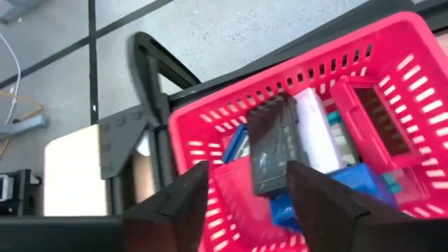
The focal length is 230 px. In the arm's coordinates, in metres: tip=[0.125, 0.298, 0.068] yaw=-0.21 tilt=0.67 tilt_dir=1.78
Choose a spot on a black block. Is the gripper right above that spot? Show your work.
Black block: pixel (274, 143)
Where the gripper would land: (256, 171)
Error right in the image ≈ 0.012 m
Error up in the image ≈ 0.017 m
Image right, in the arm's axes = (cos(yaw), sin(yaw)) = (cos(-0.21), sin(-0.21)) = (0.978, -0.208)
Image up, in the arm's axes = (-sin(yaw), cos(yaw)) = (0.208, 0.978)
Move = error right × image right + error up × image up = 0.012 × (0.978, -0.208) + 0.017 × (0.208, 0.978) = (0.015, 0.014) m
Goal = tip + move = (0.125, 0.298) + (0.015, 0.014) = (0.140, 0.312) m
Length of the move = √(0.015² + 0.014²) = 0.021 m
Lined up (within 0.02 m)? 0.021 ≥ 0.02, so no
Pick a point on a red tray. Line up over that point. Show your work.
Red tray: pixel (280, 70)
Where the gripper would land: (256, 171)
Error right in the image ≈ 0.019 m
Error up in the image ≈ 0.056 m
Image right, in the arm's axes = (cos(yaw), sin(yaw)) = (cos(-0.21), sin(-0.21)) = (0.978, -0.208)
Image up, in the arm's axes = (-sin(yaw), cos(yaw)) = (0.208, 0.978)
Move = error right × image right + error up × image up = 0.019 × (0.978, -0.208) + 0.056 × (0.208, 0.978) = (0.030, 0.051) m
Goal = tip + move = (0.125, 0.298) + (0.030, 0.051) = (0.155, 0.349) m
Length of the move = √(0.030² + 0.051²) = 0.059 m
Lined up to begin with (within 0.02 m)? 0.059 ≥ 0.02, so no
